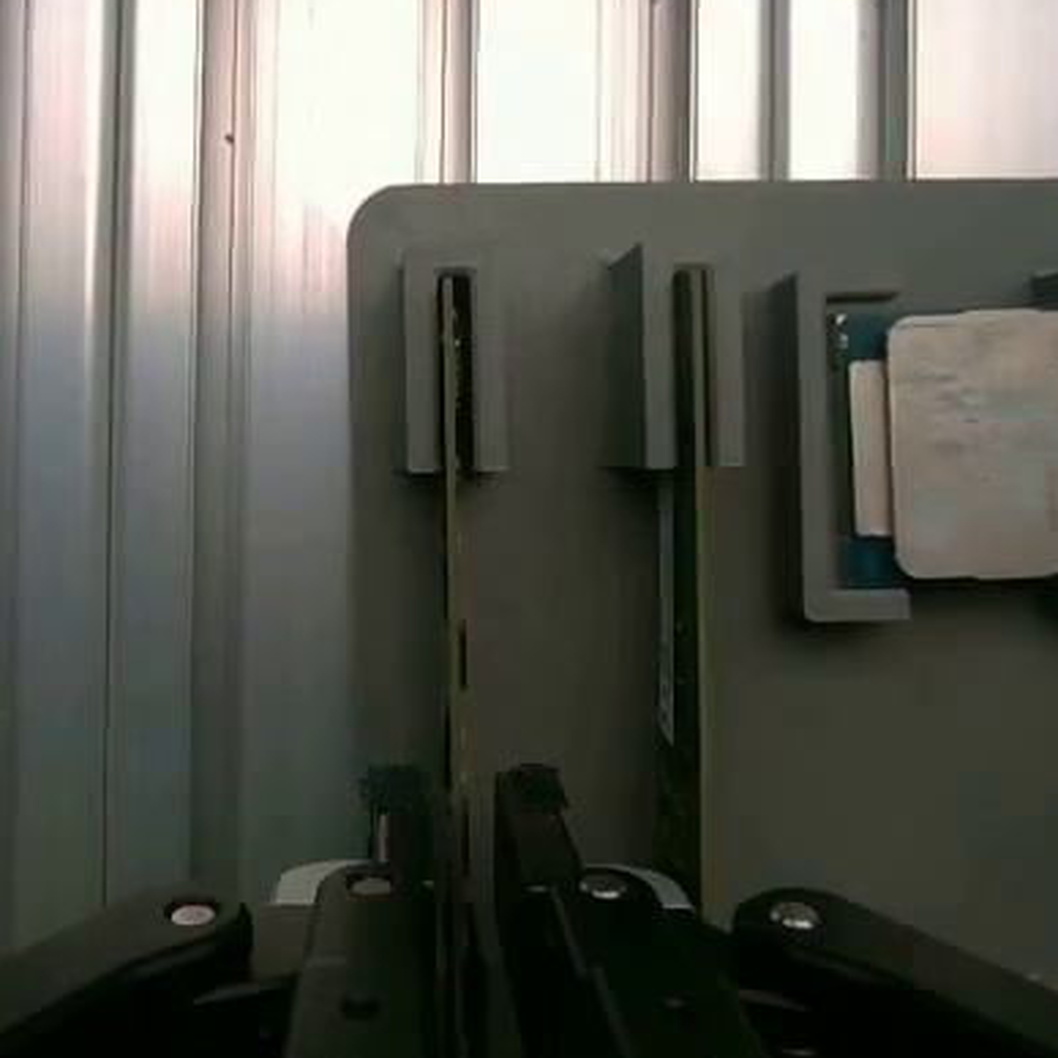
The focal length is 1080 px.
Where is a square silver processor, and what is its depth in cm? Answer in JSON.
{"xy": [1018, 448], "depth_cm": 17.2}
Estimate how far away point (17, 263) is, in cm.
19.3
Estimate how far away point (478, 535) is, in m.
0.185
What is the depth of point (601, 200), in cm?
18.7
